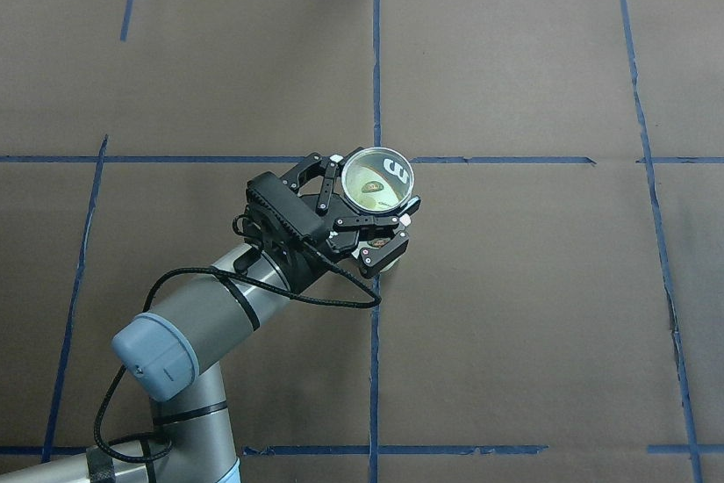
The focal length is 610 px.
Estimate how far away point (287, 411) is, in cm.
77.0
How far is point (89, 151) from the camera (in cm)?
89.6
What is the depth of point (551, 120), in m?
0.921
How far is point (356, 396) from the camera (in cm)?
78.2
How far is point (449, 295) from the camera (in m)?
0.824
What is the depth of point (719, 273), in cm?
83.9
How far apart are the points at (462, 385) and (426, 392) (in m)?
0.048
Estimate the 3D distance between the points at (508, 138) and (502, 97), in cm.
7.1
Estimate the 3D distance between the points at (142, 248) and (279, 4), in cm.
44.7
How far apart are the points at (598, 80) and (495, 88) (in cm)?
15.9
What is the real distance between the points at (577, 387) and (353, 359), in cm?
29.1
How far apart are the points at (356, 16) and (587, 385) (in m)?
0.654
